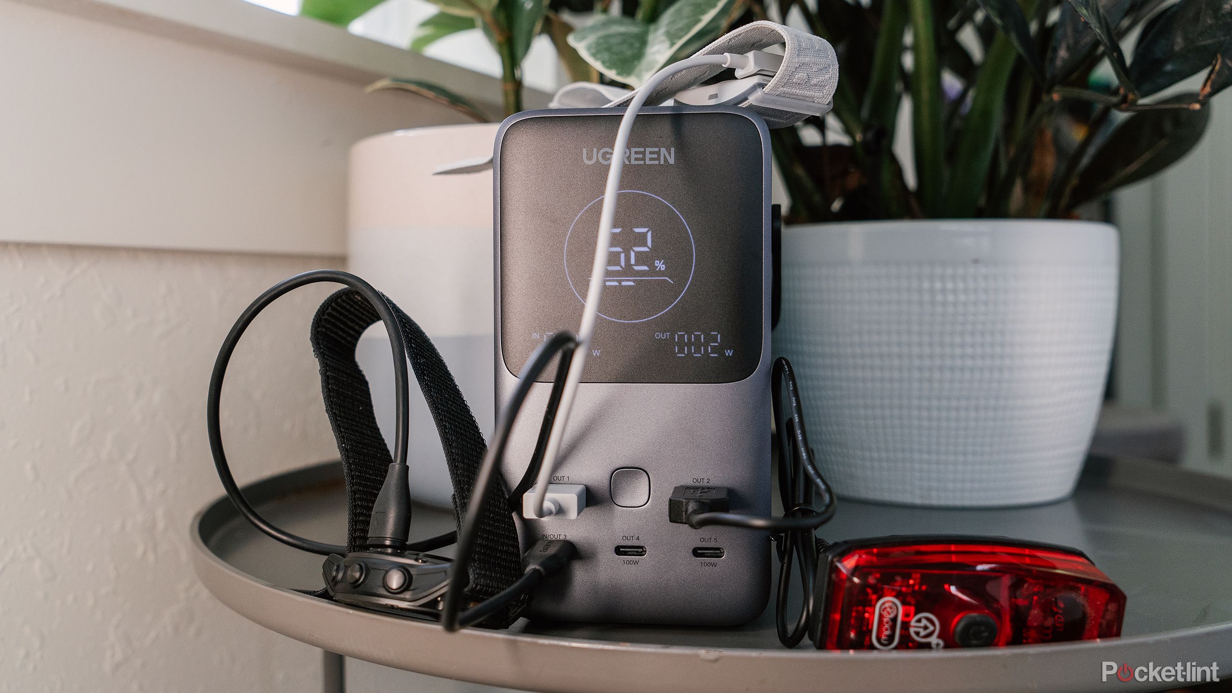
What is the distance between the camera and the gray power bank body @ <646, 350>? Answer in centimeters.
33.7 cm.
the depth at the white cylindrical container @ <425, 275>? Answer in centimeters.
48.2 cm.
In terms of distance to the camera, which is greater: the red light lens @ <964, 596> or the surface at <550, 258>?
The surface at <550, 258>.
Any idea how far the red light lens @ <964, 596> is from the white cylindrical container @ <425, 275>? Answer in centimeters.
31.5 cm.
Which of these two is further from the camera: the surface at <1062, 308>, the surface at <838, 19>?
The surface at <838, 19>.
